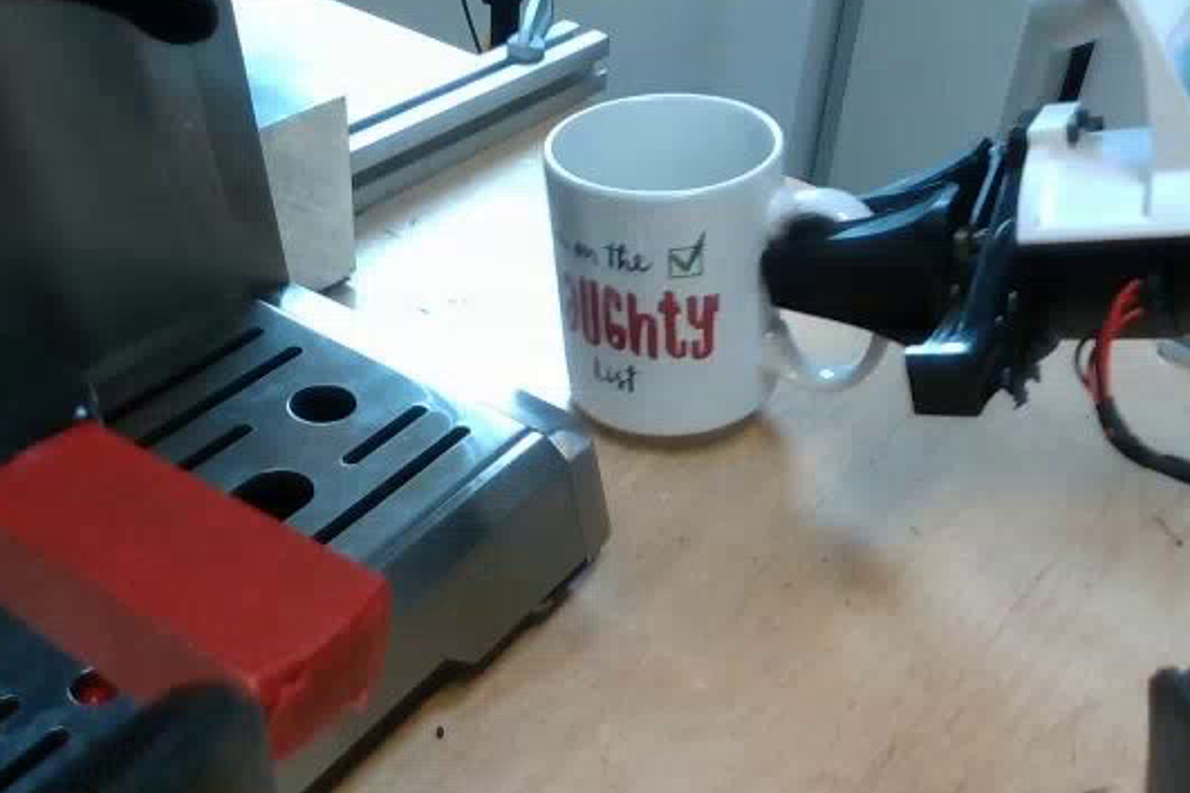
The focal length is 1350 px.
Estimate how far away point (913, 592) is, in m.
0.45
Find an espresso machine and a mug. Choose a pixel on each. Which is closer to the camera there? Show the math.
Espresso machine: pixel (90, 146), depth ≈ 36.1 cm
Mug: pixel (664, 269), depth ≈ 43.4 cm
Depths: 36.1 < 43.4
Answer: espresso machine
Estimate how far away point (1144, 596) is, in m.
0.46
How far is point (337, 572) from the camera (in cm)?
15.0
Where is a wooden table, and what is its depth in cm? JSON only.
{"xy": [852, 661], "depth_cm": 42.0}
